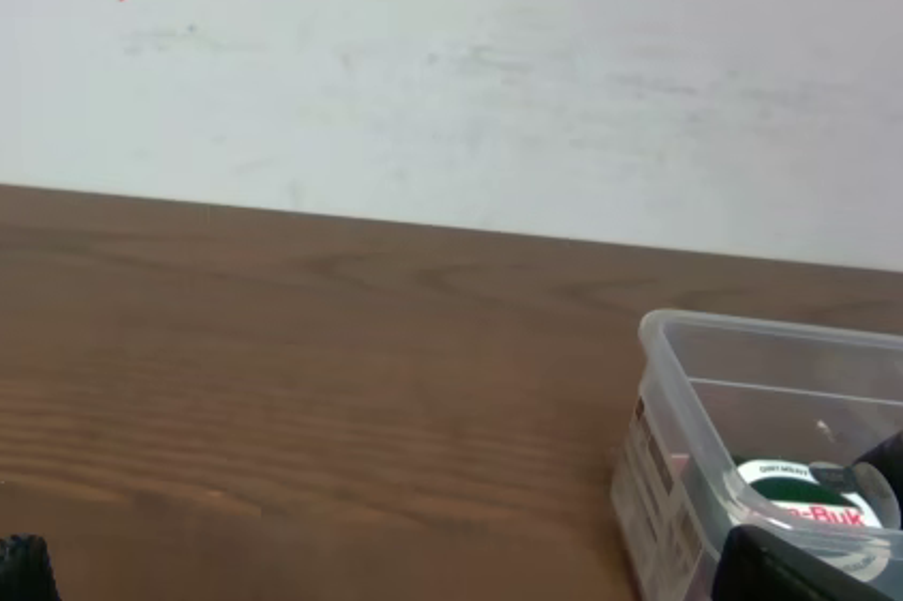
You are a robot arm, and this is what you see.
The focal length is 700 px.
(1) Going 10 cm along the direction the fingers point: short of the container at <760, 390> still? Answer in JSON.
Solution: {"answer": true}
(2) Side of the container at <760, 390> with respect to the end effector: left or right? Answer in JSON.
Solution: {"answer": "right"}
